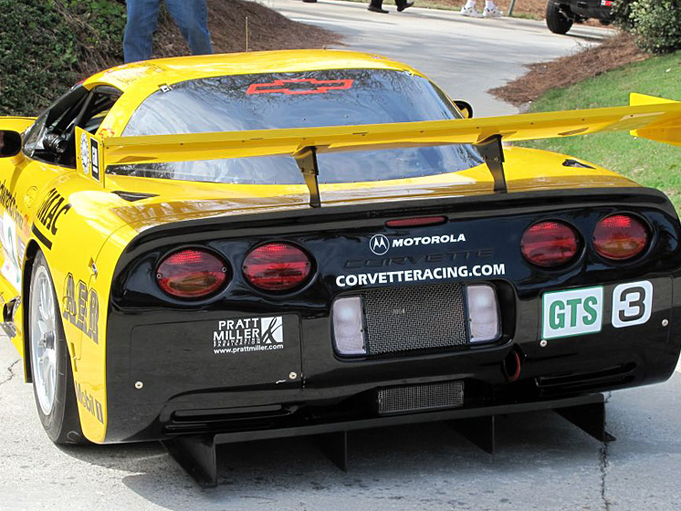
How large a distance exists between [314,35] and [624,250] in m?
11.7

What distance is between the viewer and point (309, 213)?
3740 millimetres

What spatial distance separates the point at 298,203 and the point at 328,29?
1255 cm

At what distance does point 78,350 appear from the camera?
387 centimetres

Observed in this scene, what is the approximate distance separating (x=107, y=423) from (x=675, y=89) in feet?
26.2

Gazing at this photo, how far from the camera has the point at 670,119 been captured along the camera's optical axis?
4.15m

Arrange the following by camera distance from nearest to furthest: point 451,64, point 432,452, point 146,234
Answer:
1. point 146,234
2. point 432,452
3. point 451,64

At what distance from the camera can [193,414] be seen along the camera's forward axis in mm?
3773

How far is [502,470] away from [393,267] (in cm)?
86

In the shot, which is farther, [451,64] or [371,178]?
[451,64]

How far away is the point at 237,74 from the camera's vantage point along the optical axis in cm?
489

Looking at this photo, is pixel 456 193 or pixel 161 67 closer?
pixel 456 193

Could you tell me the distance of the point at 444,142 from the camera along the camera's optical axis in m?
3.85

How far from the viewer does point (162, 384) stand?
3.67 meters

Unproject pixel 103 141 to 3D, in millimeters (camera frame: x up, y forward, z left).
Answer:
(323, 3519, 672)

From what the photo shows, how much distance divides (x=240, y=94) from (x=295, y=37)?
1036 centimetres

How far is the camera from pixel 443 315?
3894mm

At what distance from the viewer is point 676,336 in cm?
418

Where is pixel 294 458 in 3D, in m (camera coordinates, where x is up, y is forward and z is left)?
(-0.69, 4.26, 0.16)

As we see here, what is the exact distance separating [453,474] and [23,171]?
226cm

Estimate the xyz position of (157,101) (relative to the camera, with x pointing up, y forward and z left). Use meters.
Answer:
(0.59, 4.77, 0.70)

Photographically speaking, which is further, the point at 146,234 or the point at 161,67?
the point at 161,67

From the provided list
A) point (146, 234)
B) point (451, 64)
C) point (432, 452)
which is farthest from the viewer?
point (451, 64)
